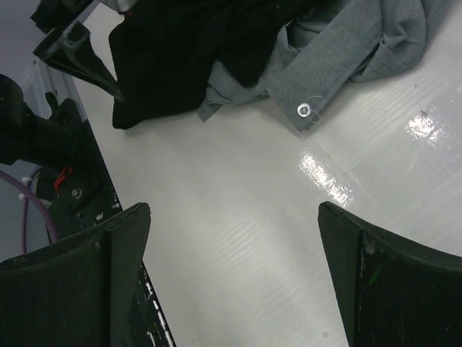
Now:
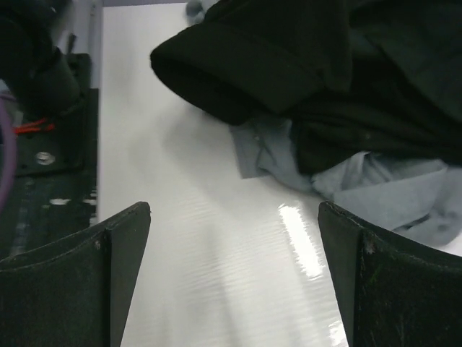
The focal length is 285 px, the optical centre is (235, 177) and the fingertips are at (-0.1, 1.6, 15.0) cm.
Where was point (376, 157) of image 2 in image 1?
[304, 19]
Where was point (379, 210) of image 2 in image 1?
[316, 75]
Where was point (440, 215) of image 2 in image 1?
[392, 33]
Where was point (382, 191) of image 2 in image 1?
[307, 55]
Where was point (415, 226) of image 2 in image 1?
[369, 65]
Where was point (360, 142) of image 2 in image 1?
[276, 19]
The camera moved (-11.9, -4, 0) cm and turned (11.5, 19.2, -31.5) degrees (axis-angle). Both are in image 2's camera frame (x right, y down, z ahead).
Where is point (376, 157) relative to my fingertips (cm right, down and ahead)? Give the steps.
Match in image 1: (304, 19)
Lens distortion: small
Corrected for the turn = (304, 19) rotated by (-11.5, -19.2, 31.5) degrees = (259, 118)
Disparity in x = 259 − 376 = -117 px
Pixels from centre = 259 − 235 = 24 px
Depth = (focal length × move right − pixels from centre × move ahead) ÷ disparity = (285 × (-11.9) − 24 × 0) ÷ (-117) = (-3391.5 − 0) ÷ (-117) = -3391.5 ÷ (-117) = 29.0 cm
Right of the camera ≈ 14.5 cm
Down from the camera ≈ -2.0 cm
From the fingertips = (right, down, depth) − fingertips = (14.5, -2.0, 29.0) − (-0.1, 1.6, 15.0) = (14.6, -3.6, 14.0) cm
Between the fingers? no
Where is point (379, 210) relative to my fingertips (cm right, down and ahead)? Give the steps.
Match in image 1: (316, 75)
Lens distortion: small
Corrected for the turn = (316, 75) rotated by (-11.5, -19.2, 31.5) degrees = (244, 165)
Disparity in x = 244 − 379 = -135 px
Pixels from centre = 244 − 235 = 9 px
Depth = (focal length × move right − pixels from centre × move ahead) ÷ disparity = (285 × (-11.9) − 9 × 0) ÷ (-135) = (-3391.5 − 0) ÷ (-135) = -3391.5 ÷ (-135) = 25.1 cm
Right of the camera ≈ 12.8 cm
Down from the camera ≈ 3.0 cm
From the fingertips = (right, down, depth) − fingertips = (12.8, 3.0, 25.1) − (-0.1, 1.6, 15.0) = (12.9, 1.4, 10.1) cm
Between the fingers? no
